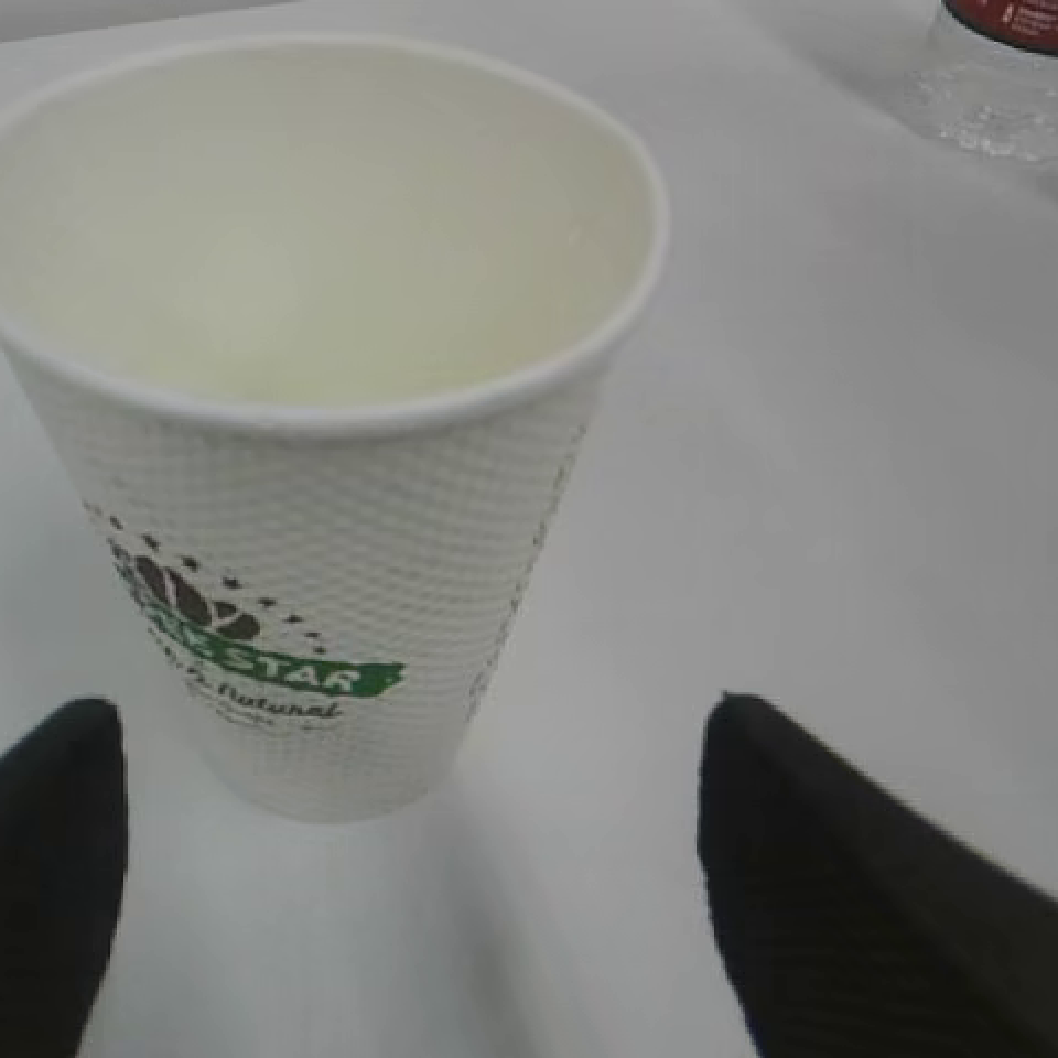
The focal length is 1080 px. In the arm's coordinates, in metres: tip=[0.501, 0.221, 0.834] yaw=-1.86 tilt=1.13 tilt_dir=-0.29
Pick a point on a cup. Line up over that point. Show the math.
Cup: pixel (303, 417)
Going straight down, the gripper lands at: (396, 1030)
Offset right in the image ≈ -0.011 m
Offset up in the image ≈ 0.021 m
Image right, in the arm's axes = (cos(yaw), sin(yaw)) = (cos(-1.86), sin(-1.86)) = (-0.285, -0.958)
Image up, in the arm's axes = (-sin(yaw), cos(yaw)) = (0.958, -0.285)
Move = offset right × image right + offset up × image up = -0.011 × (-0.285, -0.958) + 0.021 × (0.958, -0.285) = (0.023, 0.005) m
Goal = tip + move = (0.501, 0.221) + (0.023, 0.005) = (0.524, 0.226) m
Length of the move = √(0.023² + 0.005²) = 0.024 m
Lined up before moving (within 0.02 m)? 0.024 ≥ 0.02, so no
